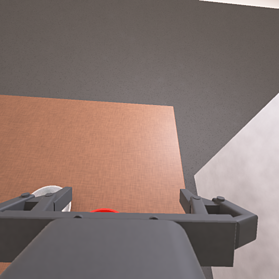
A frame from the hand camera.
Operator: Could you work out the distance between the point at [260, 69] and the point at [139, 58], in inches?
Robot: approx. 61.7 in
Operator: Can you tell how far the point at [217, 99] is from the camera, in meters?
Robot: approx. 1.603 m
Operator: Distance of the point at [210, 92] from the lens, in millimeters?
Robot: approx. 1659 mm
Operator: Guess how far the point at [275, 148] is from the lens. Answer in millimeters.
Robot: approx. 500 mm
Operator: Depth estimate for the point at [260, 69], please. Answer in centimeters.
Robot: approx. 199.7 cm
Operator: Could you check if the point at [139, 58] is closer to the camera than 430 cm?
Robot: yep
